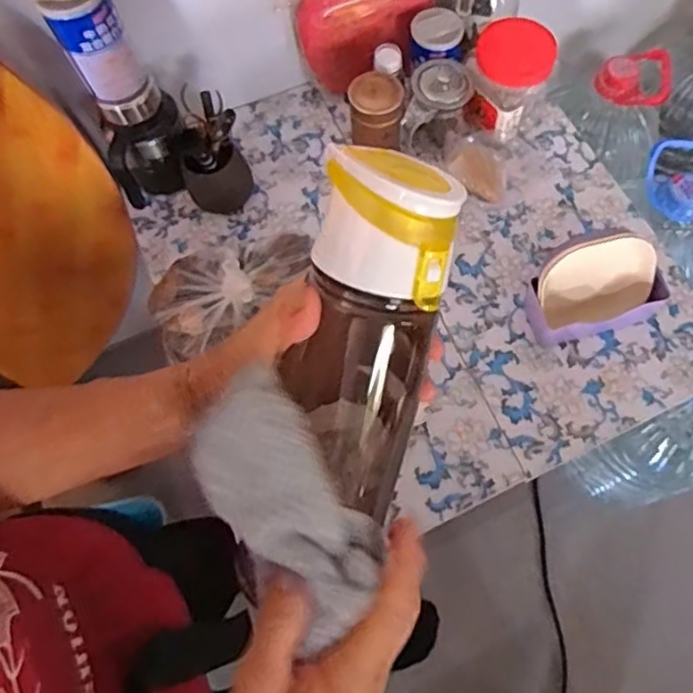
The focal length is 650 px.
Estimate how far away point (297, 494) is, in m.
0.292
